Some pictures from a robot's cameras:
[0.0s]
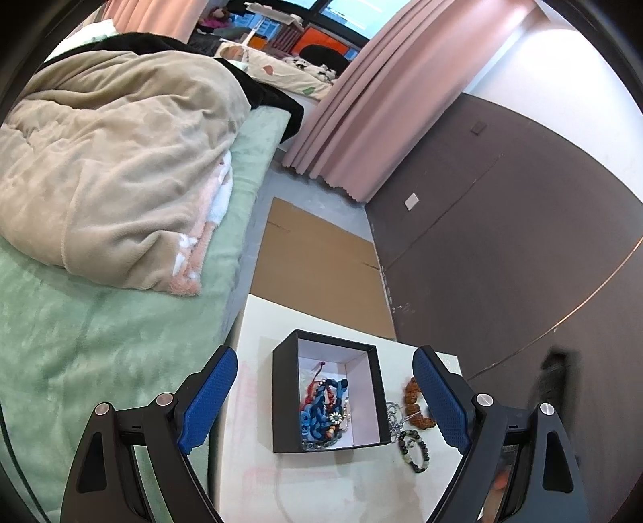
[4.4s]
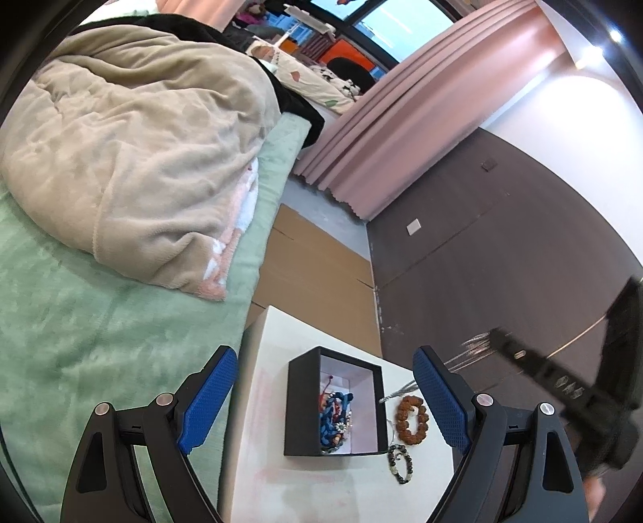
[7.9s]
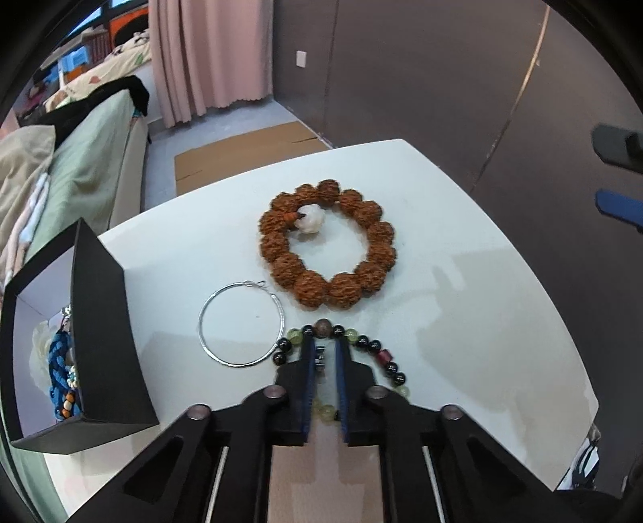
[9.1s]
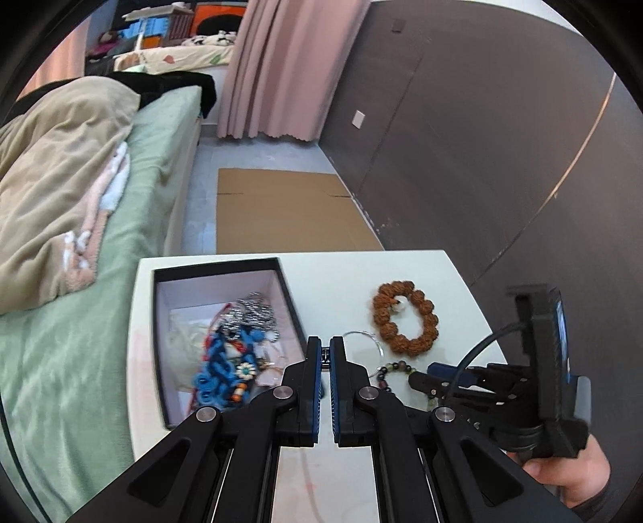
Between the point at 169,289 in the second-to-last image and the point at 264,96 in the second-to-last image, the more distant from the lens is the point at 264,96 in the second-to-last image.
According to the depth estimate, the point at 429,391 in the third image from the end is 0.088 m from the camera.
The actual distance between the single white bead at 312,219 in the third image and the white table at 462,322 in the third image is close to 0.116 m.
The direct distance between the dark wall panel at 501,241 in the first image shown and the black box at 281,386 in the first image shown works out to 0.926 m.
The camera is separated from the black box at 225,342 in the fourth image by 0.180 m.
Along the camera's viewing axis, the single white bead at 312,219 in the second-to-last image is 0.149 m out.
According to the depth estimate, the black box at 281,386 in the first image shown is 0.221 m from the camera.
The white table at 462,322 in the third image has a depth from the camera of 0.138 m.
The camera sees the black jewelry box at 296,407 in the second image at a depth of 0.234 m.
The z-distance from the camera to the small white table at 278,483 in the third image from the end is 0.185 m.
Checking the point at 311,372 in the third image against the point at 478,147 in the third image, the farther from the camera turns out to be the point at 478,147 in the third image.
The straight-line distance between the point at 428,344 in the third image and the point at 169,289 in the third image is 0.163 m.
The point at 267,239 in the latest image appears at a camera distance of 0.905 m.
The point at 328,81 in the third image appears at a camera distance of 0.777 m.
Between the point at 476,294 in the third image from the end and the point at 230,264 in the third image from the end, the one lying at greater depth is the point at 476,294 in the third image from the end.
